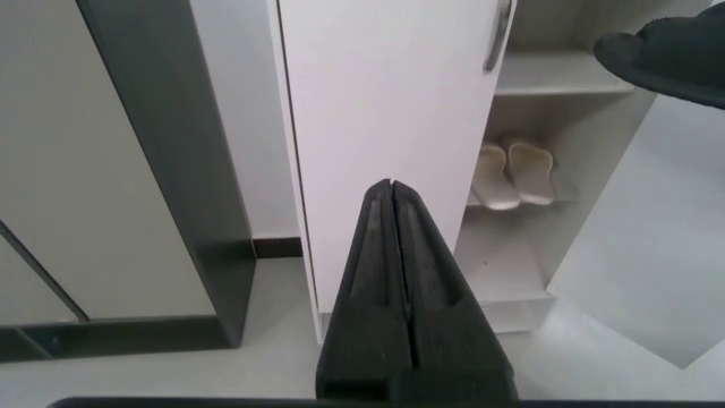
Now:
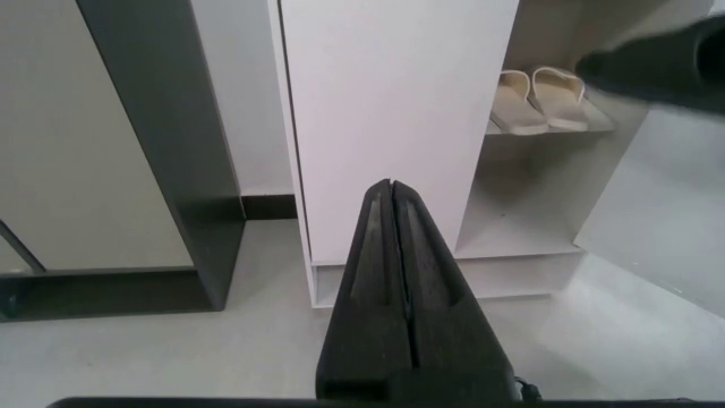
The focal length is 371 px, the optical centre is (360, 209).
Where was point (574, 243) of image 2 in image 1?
[547, 290]
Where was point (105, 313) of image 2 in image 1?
[136, 351]
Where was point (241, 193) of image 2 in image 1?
[253, 236]
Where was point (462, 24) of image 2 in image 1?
[442, 140]
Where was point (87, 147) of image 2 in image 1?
[133, 229]
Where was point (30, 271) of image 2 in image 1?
[76, 320]
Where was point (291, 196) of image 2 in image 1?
[297, 234]
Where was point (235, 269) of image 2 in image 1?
[248, 307]
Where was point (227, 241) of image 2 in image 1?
[241, 284]
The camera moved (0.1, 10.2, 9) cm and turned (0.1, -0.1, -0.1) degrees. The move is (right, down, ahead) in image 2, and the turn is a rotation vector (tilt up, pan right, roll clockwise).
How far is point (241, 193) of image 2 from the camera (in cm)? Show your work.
Same point in image 1: (253, 236)
Lens distortion: small
Without the rotation = (253, 236) rotated by (-0.1, 0.1, 0.1) degrees = (254, 236)
Shift in y = 236 - 193 = 43 px
Pixels from centre = 236 - 209 = 27 px
Depth = (focal length * move down - pixels from centre * move ahead) / shift = (371 * 10.2 - 27 * 9) / 43 = (3784.2 - 243) / 43 = 3541.2 / 43 = 82.4 cm
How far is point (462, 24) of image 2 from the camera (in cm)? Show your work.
Same point in image 1: (442, 140)
Lens distortion: small
Without the rotation = (442, 140) rotated by (-0.1, 0.1, 0.1) degrees = (443, 141)
Shift in y = 141 - 24 = 117 px
Pixels from centre = 141 - 209 = -68 px
Depth = (focal length * move down - pixels from centre * move ahead) / shift = (371 * 10.2 - (-68) * 9) / 117 = (3784.2 - (-612)) / 117 = 4396.2 / 117 = 37.6 cm
